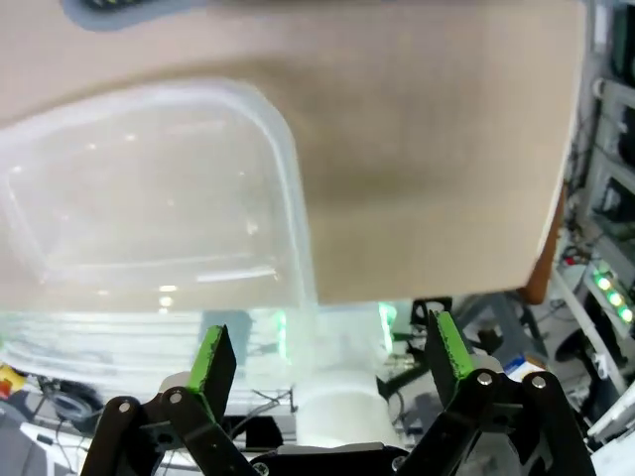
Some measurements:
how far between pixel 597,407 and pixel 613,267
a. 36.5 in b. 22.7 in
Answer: a
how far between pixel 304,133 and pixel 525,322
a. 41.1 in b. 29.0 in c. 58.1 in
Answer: c
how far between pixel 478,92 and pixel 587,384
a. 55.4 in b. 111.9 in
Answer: b
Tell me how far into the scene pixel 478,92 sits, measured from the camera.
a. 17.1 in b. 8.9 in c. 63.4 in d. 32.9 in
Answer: b
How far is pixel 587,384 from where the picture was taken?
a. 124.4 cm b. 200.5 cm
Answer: b
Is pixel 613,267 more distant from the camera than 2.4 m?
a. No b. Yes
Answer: a
